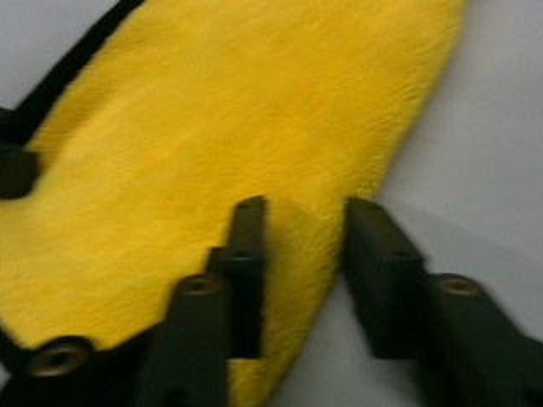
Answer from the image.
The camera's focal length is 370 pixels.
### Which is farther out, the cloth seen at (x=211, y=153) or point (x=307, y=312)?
cloth seen at (x=211, y=153)

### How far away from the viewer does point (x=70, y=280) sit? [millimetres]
103

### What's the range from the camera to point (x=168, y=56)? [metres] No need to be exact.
0.16

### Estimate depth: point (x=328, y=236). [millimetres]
91

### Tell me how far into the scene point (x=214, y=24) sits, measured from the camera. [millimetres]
159

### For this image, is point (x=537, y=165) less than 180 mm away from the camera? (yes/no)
yes

